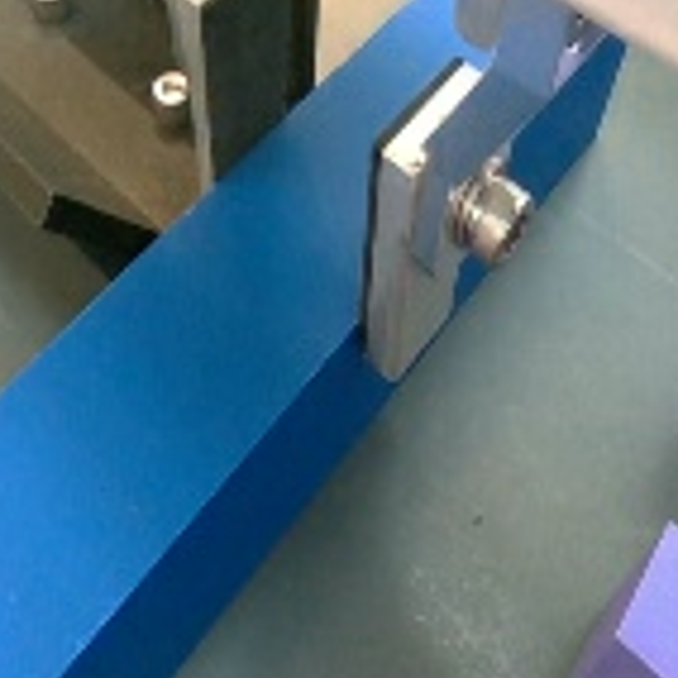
[INFO] est. distance the spot at pixel (x=188, y=565) to the spot at pixel (x=298, y=64) (inches): 4.4
[INFO] more distant: the spot at pixel (x=188, y=565) or the spot at pixel (x=298, y=64): spot at pixel (x=298, y=64)
[INFO] d(the spot at pixel (x=413, y=21), the spot at pixel (x=432, y=16)) (inches): 0.2
[INFO] the spot at pixel (x=570, y=522) z-depth (inches): 6.3
[INFO] true distance the spot at pixel (x=570, y=522) to the spot at pixel (x=21, y=164) (inches): 5.0
